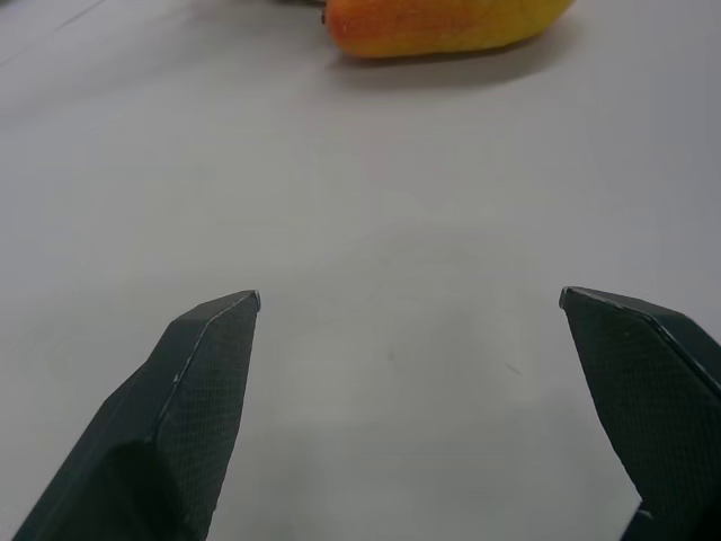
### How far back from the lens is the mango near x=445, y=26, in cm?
19.0

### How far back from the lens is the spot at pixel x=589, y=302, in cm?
9.1

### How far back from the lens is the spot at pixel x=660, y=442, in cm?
6.8

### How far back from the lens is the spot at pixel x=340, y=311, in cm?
14.8

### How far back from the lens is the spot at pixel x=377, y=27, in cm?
19.8

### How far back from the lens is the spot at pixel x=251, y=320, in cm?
9.7

